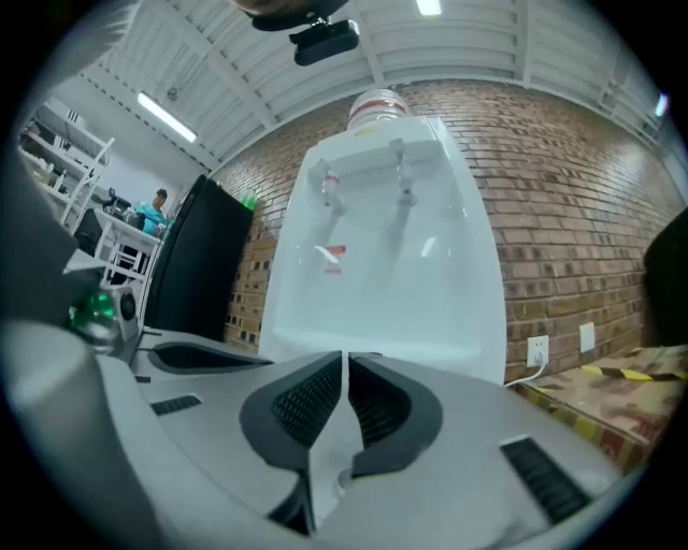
sensor-to-spot at (x=244, y=262) distance - 32.6 inches.
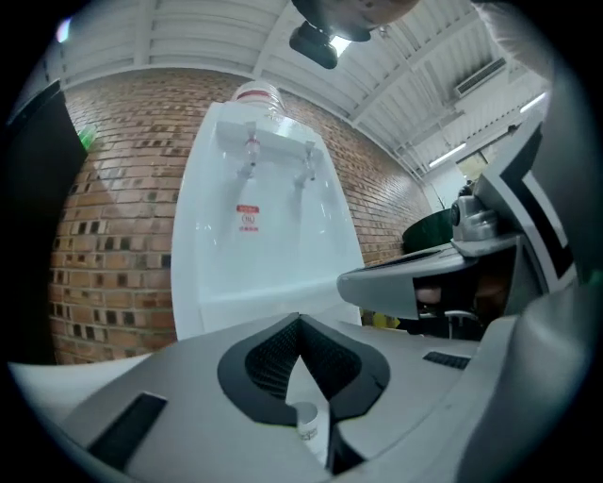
sensor-to-spot at (x=406, y=154) distance - 106.2 inches.
